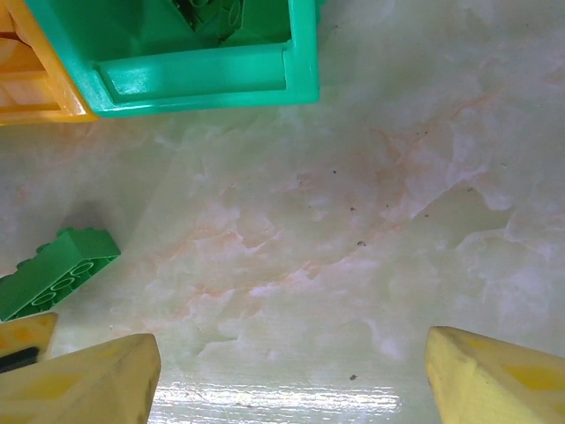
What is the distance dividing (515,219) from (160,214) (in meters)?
0.20

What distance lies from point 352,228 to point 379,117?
2.45 inches

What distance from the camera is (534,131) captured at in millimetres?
172

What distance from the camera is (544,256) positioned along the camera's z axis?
0.555 ft

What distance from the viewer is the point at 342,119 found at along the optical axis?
191mm

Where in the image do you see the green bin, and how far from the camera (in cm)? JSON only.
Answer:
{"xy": [203, 75], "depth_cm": 16.4}

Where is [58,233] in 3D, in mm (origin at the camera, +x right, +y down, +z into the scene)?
(-137, 13, 206)

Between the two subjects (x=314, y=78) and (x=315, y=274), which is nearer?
(x=314, y=78)

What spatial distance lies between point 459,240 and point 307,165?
0.293 feet

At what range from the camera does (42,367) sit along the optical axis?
0.07 metres

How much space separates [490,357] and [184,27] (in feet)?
0.73

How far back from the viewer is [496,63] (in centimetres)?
17.7

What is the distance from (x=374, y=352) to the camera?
0.18 meters

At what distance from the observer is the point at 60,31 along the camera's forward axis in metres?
0.15

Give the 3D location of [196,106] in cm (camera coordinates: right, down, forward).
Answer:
(-4.5, -5.4, 17.5)

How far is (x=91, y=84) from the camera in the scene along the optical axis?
169 mm

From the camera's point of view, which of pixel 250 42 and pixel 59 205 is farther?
pixel 59 205

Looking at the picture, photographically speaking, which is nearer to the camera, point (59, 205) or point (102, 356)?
point (102, 356)
